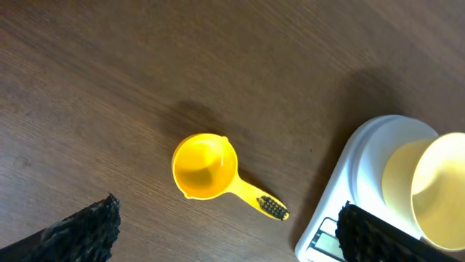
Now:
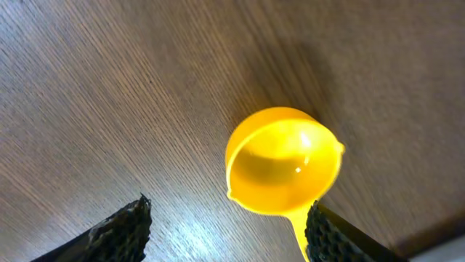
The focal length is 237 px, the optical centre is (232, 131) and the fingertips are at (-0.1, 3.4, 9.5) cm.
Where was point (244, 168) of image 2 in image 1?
[190, 180]
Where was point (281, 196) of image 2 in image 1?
[220, 183]
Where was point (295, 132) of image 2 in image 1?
[206, 145]
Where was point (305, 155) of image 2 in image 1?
[220, 154]
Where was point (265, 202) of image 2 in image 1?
[214, 191]
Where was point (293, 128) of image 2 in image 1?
[203, 144]
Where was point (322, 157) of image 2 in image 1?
[227, 150]
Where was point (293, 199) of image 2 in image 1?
[227, 179]
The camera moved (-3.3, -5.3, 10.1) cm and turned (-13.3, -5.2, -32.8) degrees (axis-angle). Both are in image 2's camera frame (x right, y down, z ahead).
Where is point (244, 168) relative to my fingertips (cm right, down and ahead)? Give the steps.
Same point in image 1: (190, 180)
Lens distortion: small
With the camera's turn undone = (190, 180) rotated by (13.3, 5.2, 32.8) degrees = (207, 103)
Disparity in y = 103 - 168 = -65 px
Pixels from centre = 103 - 131 = -28 px
Depth = (focal length · move down - pixels from centre · move ahead) / disparity = (237 · (-5.3) - (-28) · 10.1) / (-65) = (-1256.1 - (-282.8)) / (-65) = -973.3 / (-65) = 15.0 cm
Right of the camera = (x - centre x) · depth / focal length = (244 - 232) · 15.0 / 237 = 0.8 cm
Down from the camera = (y - centre y) · depth / focal length = (168 - 131) · 15.0 / 237 = 2.3 cm
From the fingertips = (right, down, depth) - fingertips = (0.8, 2.3, 15.0) - (-0.1, 3.4, 9.5) = (0.9, -1.1, 5.5) cm
Between the fingers? no
